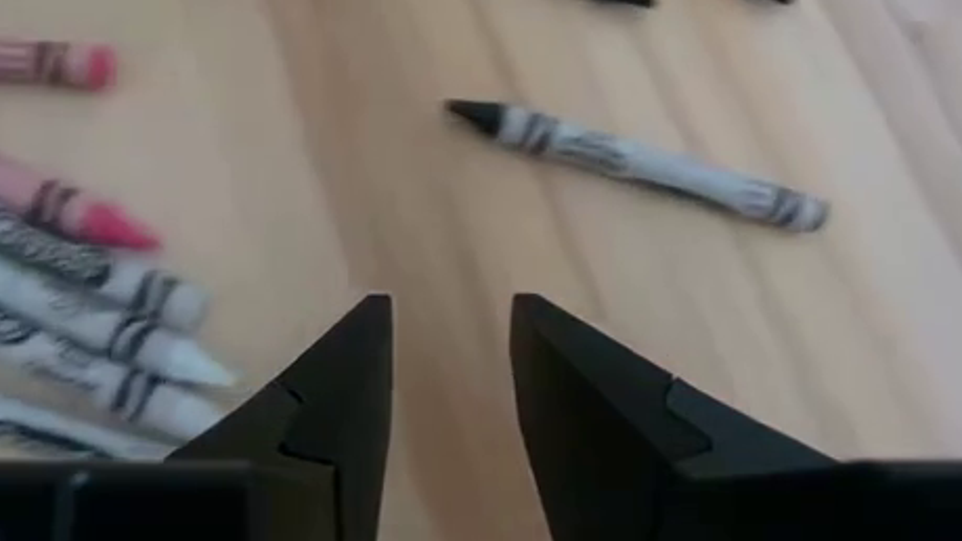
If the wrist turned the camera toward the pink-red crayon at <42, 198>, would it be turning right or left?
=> left
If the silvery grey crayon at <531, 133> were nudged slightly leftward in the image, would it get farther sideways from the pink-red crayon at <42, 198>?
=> no
